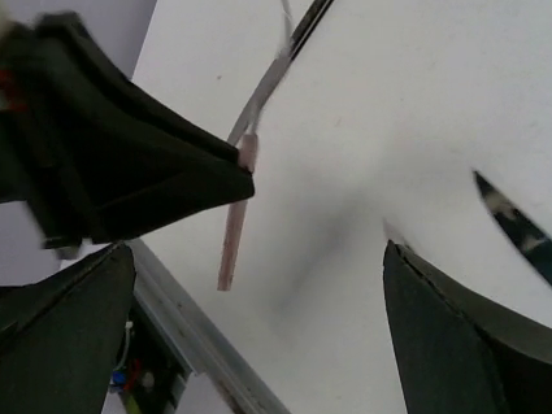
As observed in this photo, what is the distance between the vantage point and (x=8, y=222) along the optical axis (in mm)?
747

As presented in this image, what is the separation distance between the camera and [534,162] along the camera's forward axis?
258 mm

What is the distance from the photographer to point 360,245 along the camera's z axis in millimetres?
340

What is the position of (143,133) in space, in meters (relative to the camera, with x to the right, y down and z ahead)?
(-0.062, -0.034, 0.237)

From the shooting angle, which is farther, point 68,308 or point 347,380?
point 347,380

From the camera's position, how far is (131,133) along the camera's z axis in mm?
232

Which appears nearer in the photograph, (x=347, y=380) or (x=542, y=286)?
(x=542, y=286)

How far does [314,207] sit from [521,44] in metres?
0.17

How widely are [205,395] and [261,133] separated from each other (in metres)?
0.23

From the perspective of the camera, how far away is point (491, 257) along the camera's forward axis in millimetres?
267

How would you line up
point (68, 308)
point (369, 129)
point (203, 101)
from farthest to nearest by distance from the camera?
point (203, 101)
point (369, 129)
point (68, 308)

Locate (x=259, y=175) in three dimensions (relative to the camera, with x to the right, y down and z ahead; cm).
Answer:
(-1.5, -2.7, 44.5)

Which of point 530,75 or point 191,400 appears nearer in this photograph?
point 530,75

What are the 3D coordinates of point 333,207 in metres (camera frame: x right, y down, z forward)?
(0.041, 0.000, 0.366)

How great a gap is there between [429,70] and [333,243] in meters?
0.13

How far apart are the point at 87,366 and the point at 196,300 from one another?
0.38m

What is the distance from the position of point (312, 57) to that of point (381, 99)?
3.70 inches

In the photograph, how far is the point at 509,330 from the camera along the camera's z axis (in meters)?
0.09

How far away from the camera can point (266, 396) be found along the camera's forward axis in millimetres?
385

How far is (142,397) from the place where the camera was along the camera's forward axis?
1.680ft

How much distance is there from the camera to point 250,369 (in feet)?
1.33

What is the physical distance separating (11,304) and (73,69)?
0.15 metres

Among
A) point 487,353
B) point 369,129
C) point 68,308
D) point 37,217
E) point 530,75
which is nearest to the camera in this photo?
point 487,353
